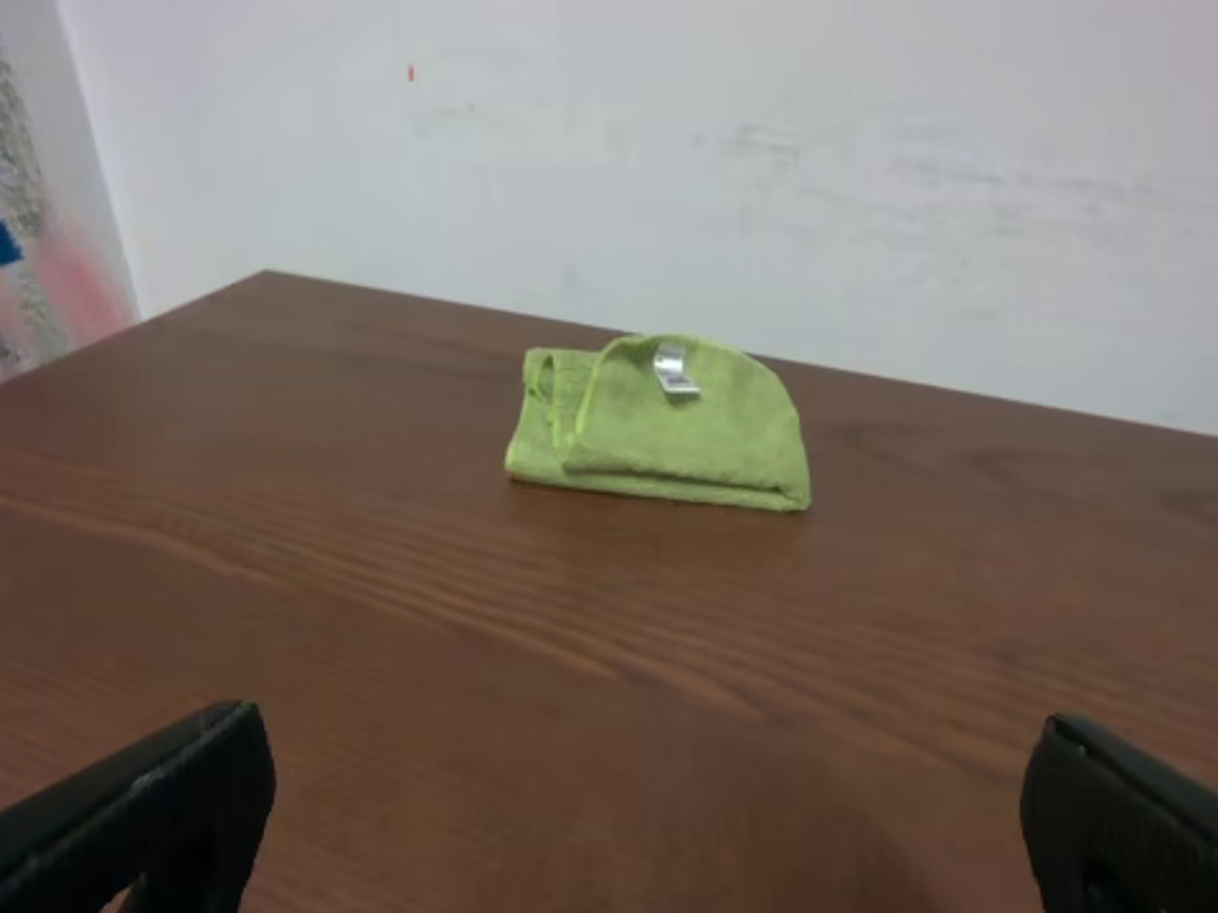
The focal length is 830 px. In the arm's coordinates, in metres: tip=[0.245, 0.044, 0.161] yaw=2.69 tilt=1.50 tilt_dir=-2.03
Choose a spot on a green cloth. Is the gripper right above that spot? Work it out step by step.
Green cloth: at (622, 440)
Spot straight below the gripper: below the image
Error right in the image: about -0.002 m
Error up in the image: about 0.332 m
Image right, in the arm's axes = (cos(yaw), sin(yaw)) = (cos(2.69), sin(2.69)) = (-0.900, 0.436)
Image up, in the arm's axes = (-sin(yaw), cos(yaw)) = (-0.436, -0.900)
Move = error right * image right + error up * image up = -0.002 * (-0.900, 0.436) + 0.332 * (-0.436, -0.900) = (-0.143, -0.300) m
Goal = tip + move = (0.245, 0.044) + (-0.143, -0.300) = (0.102, -0.256) m
Distance to move = sqrt((-0.143)^2 + (-0.300)^2) = 0.332 m
Lined up (within 0.02 m)? 0.332 >= 0.02, so no
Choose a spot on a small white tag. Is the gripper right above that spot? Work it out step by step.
Small white tag: at (678, 384)
Spot straight below the gripper: below the image
Error right in the image: about 0.029 m
Error up in the image: about 0.380 m
Image right, in the arm's axes = (cos(yaw), sin(yaw)) = (cos(2.69), sin(2.69)) = (-0.900, 0.436)
Image up, in the arm's axes = (-sin(yaw), cos(yaw)) = (-0.436, -0.900)
Move = error right * image right + error up * image up = 0.029 * (-0.900, 0.436) + 0.380 * (-0.436, -0.900) = (-0.192, -0.329) m
Goal = tip + move = (0.245, 0.044) + (-0.192, -0.329) = (0.053, -0.285) m
Distance to move = sqrt((-0.192)^2 + (-0.329)^2) = 0.381 m
Lined up (within 0.02 m)? 0.381 >= 0.02, so no
